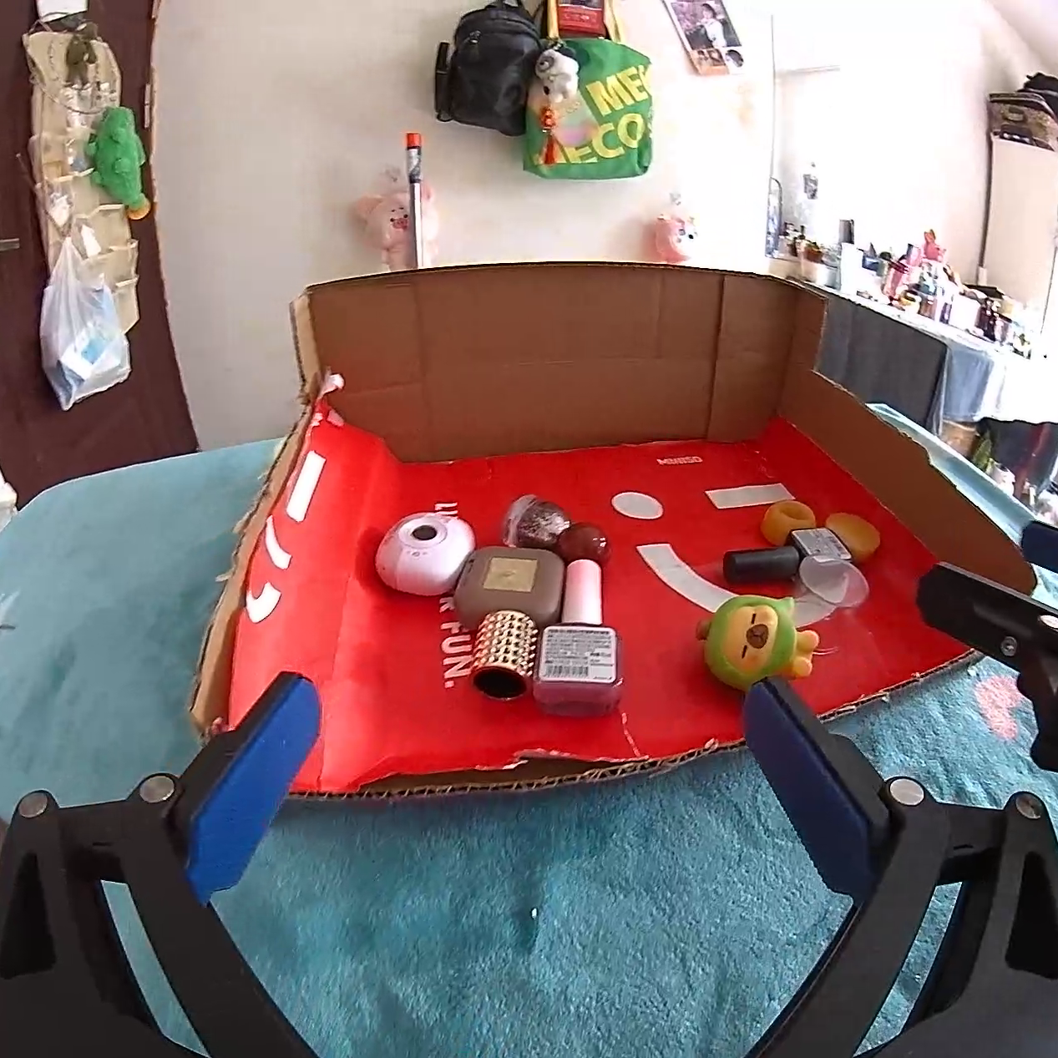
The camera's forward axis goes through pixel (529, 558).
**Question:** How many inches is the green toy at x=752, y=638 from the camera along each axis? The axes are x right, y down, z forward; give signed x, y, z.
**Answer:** (3.6, 1.7, 7.5)

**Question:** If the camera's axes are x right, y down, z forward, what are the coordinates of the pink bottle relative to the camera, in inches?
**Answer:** (0.7, 2.2, 7.5)

